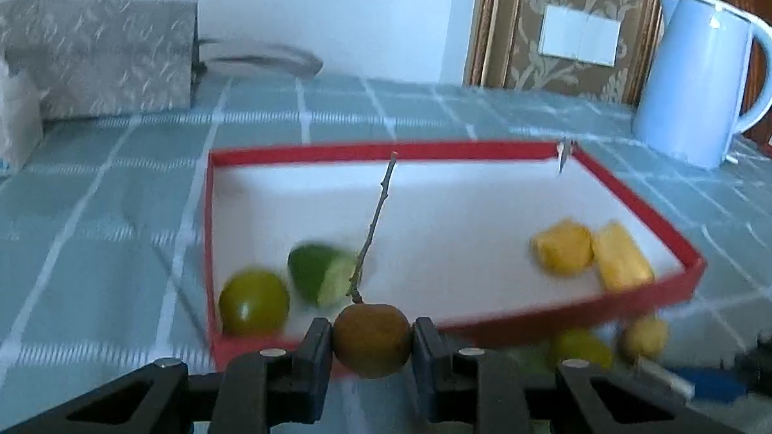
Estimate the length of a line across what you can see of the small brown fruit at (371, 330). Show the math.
True size: about 2.2 cm
Edges: (371, 304), (371, 377)
Size in the image = 377 - 304 = 73 px
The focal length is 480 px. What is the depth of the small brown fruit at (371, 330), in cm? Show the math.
Distance from the camera = focal length * true size / size in the image = 480 * 2.2 / 73 = 14.5 cm
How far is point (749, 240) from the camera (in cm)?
38.3
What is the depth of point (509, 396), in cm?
8.2
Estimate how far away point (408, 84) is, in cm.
65.2
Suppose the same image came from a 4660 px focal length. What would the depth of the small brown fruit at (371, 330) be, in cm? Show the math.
Distance from the camera = focal length * true size / size in the image = 4660 * 2.2 / 73 = 140.4 cm
